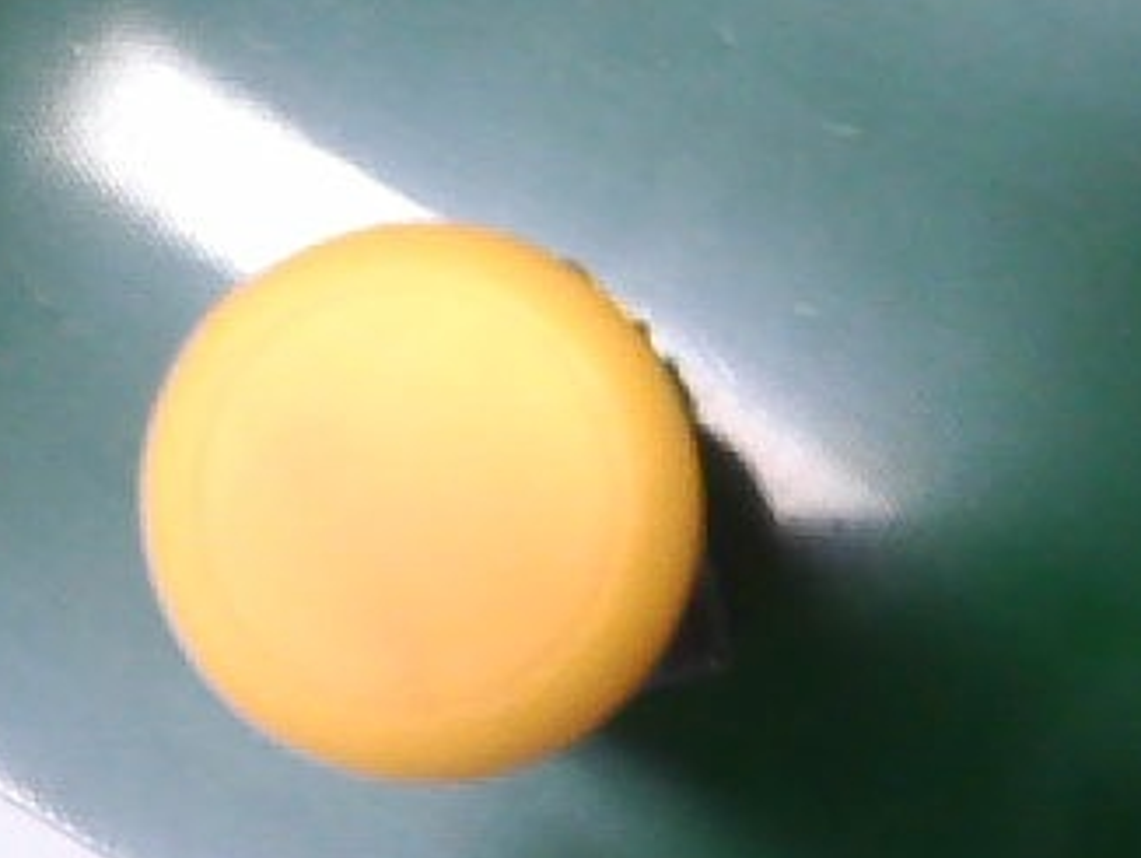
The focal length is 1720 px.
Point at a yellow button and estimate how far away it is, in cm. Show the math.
Location: (425, 460)
Endpoints: (141, 500), (701, 500)
Size in the image = 701 − 141 = 560 px
True size ≈ 3.9 cm
Distance = focal length × true size / size in the image = 1720 × 3.9 / 560 = 12.0 cm
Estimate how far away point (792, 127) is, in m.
0.190
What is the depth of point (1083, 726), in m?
0.190
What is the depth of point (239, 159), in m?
0.191
